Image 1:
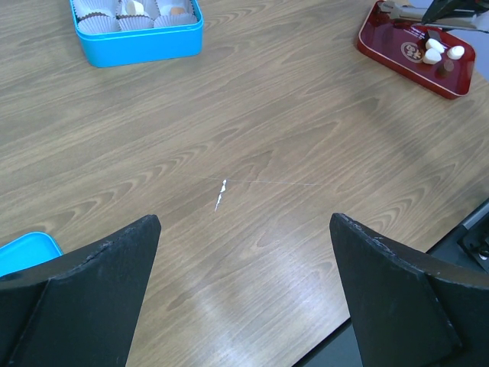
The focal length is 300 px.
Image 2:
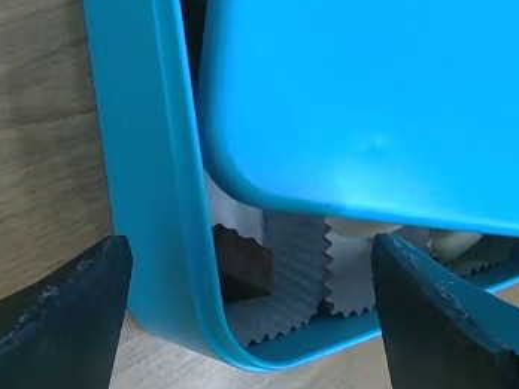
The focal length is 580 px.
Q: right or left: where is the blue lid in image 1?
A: Left
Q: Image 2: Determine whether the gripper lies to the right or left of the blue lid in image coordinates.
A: Left
